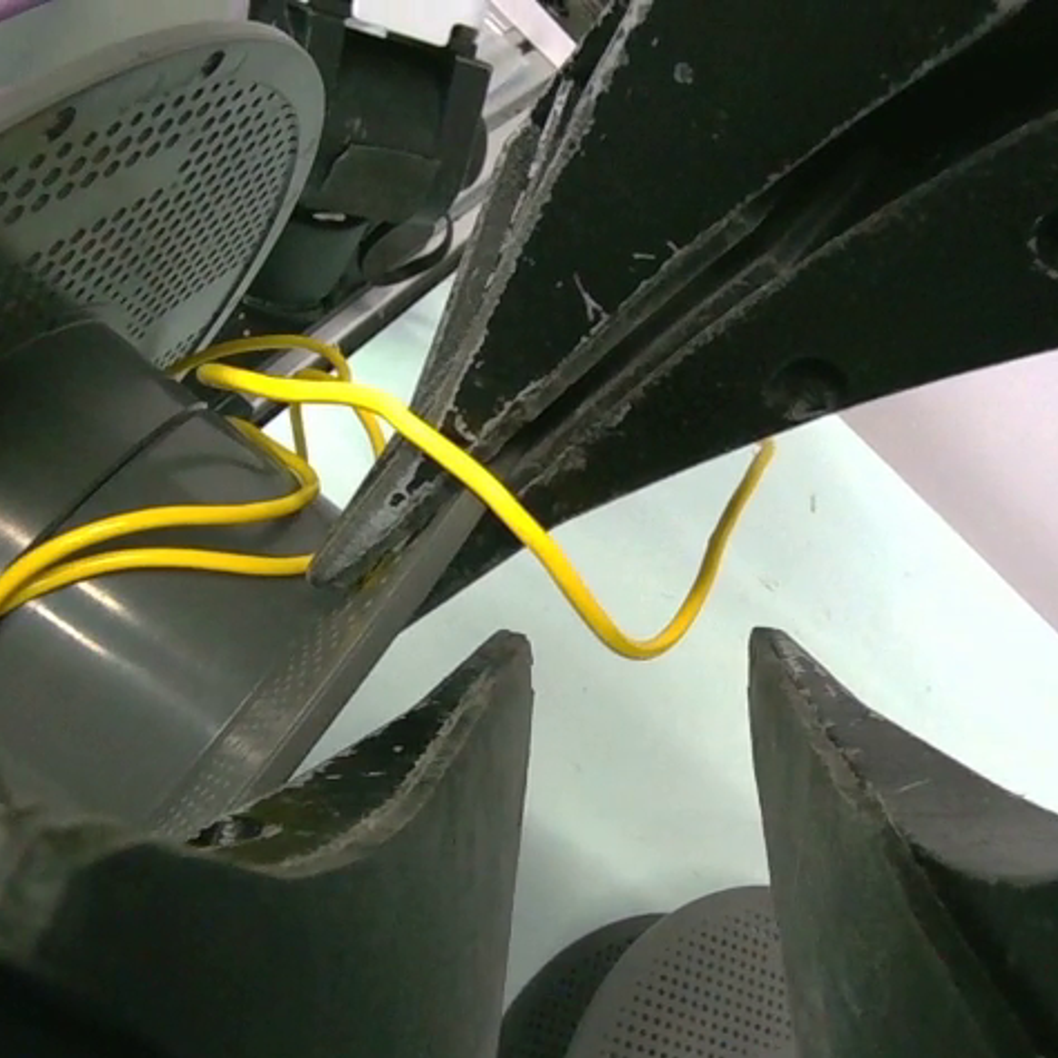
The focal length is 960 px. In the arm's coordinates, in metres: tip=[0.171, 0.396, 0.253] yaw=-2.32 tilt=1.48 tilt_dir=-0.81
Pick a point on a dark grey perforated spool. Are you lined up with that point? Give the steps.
Dark grey perforated spool: at (92, 202)
Where the gripper would land if lowered vertically: (638, 649)
Error right in the picture ≈ -0.091 m
Error up in the picture ≈ 0.045 m
Picture right, in the arm's axes = (cos(yaw), sin(yaw)) = (cos(-2.32), sin(-2.32)) = (-0.681, -0.732)
Picture up, in the arm's axes = (-sin(yaw), cos(yaw)) = (0.732, -0.681)
Move = error right * picture right + error up * picture up = -0.091 * (-0.681, -0.732) + 0.045 * (0.732, -0.681) = (0.095, 0.036) m
New position = tip + move = (0.171, 0.396) + (0.095, 0.036) = (0.266, 0.432) m
Distance to move = sqrt(0.095^2 + 0.036^2) = 0.102 m
Lined up (within 0.02 m)? 0.102 >= 0.02, so no
